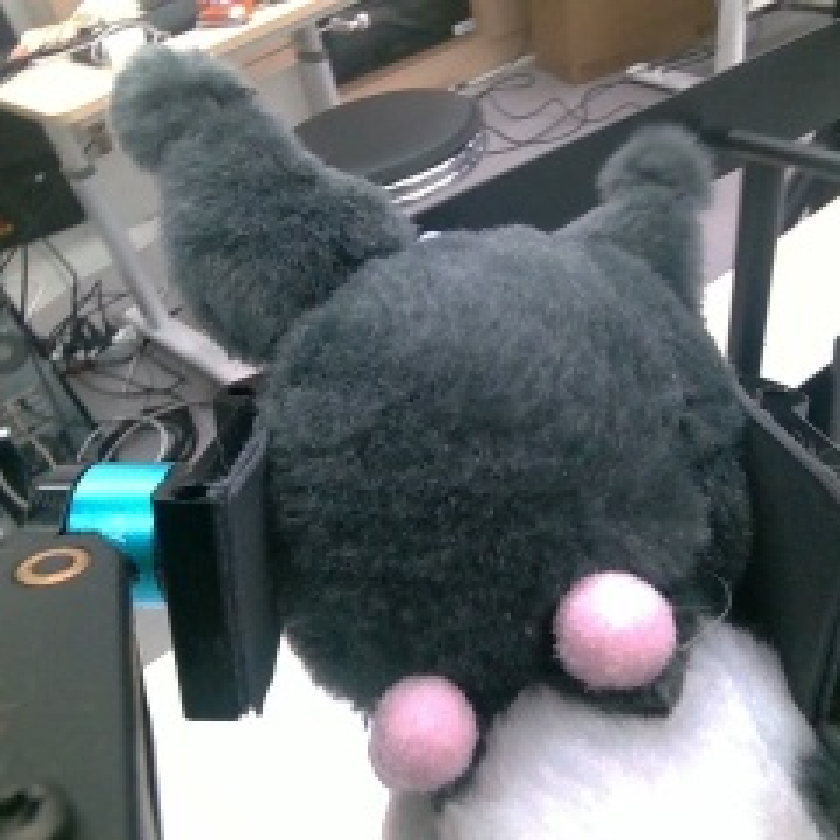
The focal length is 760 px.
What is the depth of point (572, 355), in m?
0.083
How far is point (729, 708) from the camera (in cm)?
7.8
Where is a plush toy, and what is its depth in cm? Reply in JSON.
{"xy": [502, 397], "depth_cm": 8.0}
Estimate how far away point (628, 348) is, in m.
0.086
